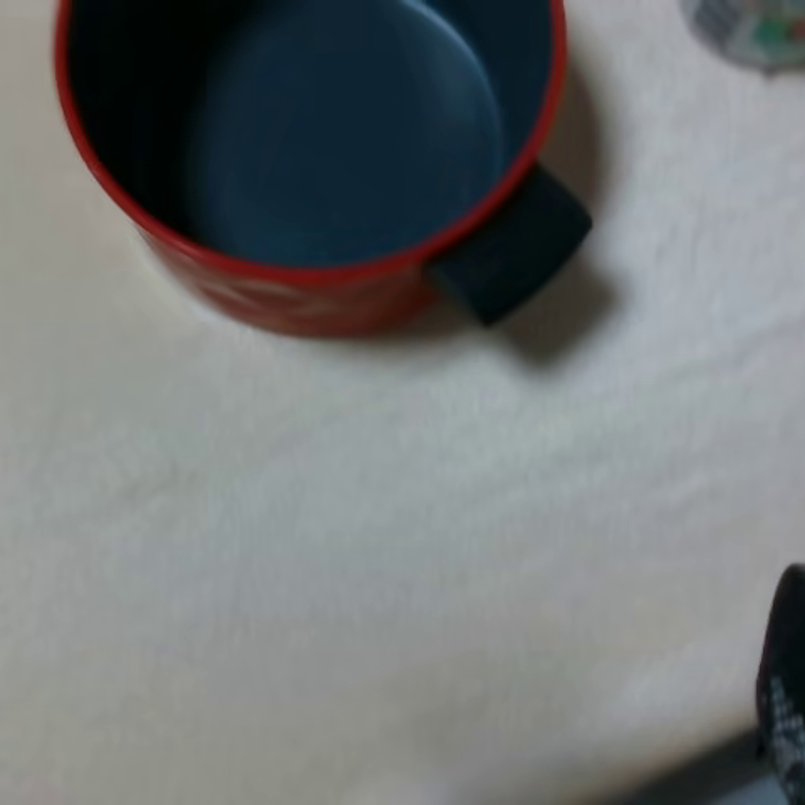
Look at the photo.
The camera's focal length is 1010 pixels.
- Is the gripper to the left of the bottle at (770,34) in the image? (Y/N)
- Y
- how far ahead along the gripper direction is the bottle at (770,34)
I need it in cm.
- About 25.3 centimeters, forward only.
